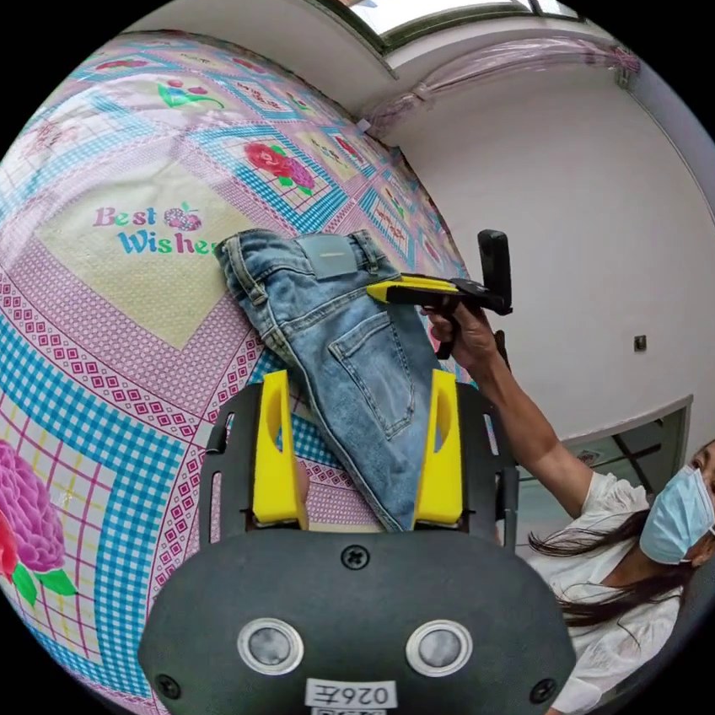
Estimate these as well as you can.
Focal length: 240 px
From the lens, point <330, 518> is about 0.201 m away.
In the real scene, point <392, 422> and point <240, 265> are separated by 0.231 m, point to point.
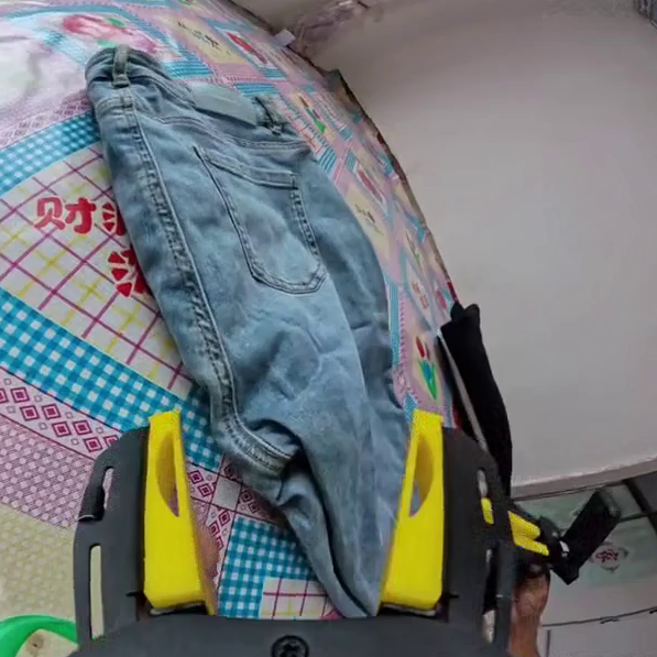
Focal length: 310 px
From the lens, point <297, 553> is about 0.178 m away.
In the real scene, point <395, 592> and point <230, 504> are separated by 0.142 m, point to point.
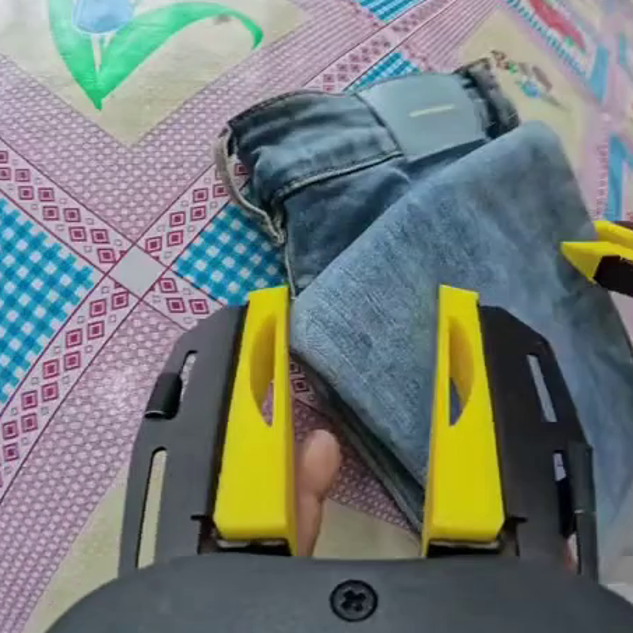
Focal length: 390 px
From the lens, point <132, 30> is about 0.188 m away.
In the real scene, point <210, 67> and point <113, 215> are separated by 0.108 m, point to point.
